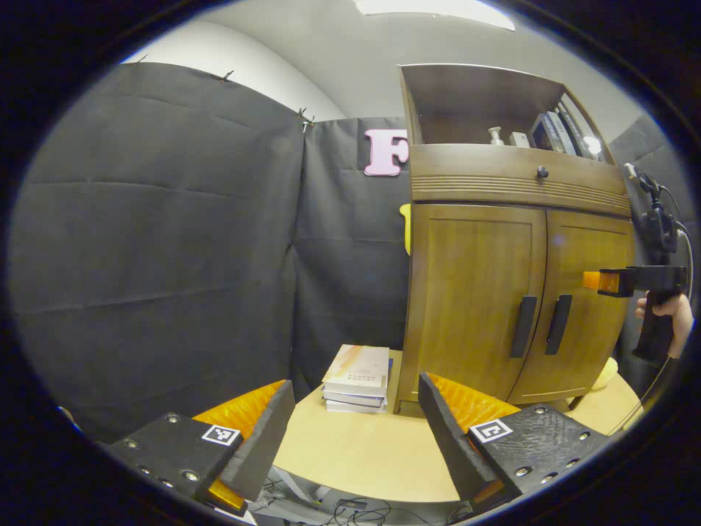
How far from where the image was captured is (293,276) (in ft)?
3.83

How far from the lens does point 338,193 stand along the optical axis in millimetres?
1220

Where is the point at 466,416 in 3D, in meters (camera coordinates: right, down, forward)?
(0.060, 0.090, 0.084)

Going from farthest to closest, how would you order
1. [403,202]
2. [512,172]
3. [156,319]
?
[403,202] → [156,319] → [512,172]

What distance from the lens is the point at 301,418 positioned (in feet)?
1.80

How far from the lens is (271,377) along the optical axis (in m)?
0.98

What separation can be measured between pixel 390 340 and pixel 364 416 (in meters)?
0.60

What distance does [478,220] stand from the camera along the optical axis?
18.56 inches

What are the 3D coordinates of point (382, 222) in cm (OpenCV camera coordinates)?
(16.7, -23.7, 117.2)

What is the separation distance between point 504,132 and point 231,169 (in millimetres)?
1239

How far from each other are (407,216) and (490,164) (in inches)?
27.45

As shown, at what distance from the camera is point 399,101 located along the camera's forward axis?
2.15 metres

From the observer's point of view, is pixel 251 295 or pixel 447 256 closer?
pixel 447 256

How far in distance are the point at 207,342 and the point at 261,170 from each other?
920 millimetres

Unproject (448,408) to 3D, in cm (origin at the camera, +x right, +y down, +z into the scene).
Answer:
(5.5, 9.2, 9.7)

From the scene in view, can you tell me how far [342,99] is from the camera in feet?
7.35

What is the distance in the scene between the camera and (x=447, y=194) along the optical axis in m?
0.50

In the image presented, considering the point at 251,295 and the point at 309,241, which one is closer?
the point at 251,295

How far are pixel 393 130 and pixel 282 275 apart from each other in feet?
3.75

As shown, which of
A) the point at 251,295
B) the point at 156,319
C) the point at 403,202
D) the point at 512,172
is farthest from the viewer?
the point at 403,202

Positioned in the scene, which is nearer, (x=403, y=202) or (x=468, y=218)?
(x=468, y=218)

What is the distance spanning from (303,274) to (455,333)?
0.88m

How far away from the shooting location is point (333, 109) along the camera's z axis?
7.326ft
